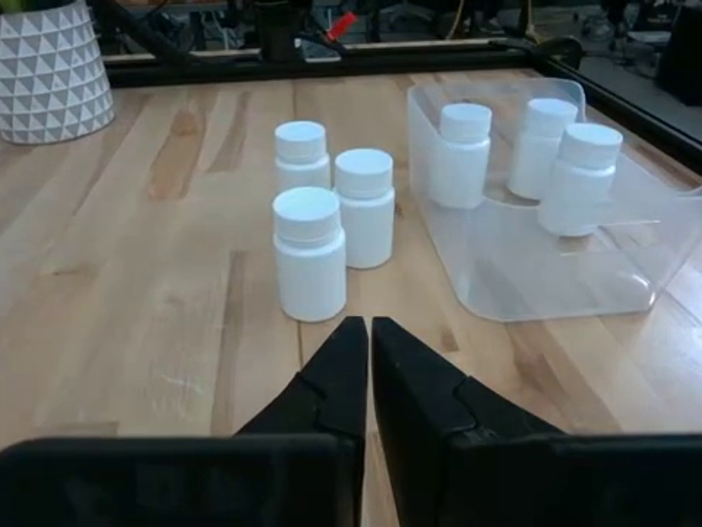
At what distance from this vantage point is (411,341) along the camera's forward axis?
92mm

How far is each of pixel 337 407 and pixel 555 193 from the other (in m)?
0.308

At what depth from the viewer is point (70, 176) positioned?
0.438m

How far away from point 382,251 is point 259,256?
0.282ft

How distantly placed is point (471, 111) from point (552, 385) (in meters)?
0.198

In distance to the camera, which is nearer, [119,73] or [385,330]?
[385,330]

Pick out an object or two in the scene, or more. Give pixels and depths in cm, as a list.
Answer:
- basket (628, 278): 26.4 cm
- open table (87, 322): 27.8 cm

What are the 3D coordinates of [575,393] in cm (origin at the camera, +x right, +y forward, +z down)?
(11.1, 24.0, 6.4)

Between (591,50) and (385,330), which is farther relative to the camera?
(591,50)

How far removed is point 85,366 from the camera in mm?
251

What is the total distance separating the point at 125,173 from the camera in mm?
443

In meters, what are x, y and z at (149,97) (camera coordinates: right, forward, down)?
(-0.273, 0.633, -0.225)

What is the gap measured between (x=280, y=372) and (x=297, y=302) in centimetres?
4.3

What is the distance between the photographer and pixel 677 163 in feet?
1.477

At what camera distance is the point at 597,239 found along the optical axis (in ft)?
0.791

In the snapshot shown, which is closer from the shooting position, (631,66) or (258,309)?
(258,309)

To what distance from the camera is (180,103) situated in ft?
1.998

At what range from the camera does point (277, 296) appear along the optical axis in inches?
11.78
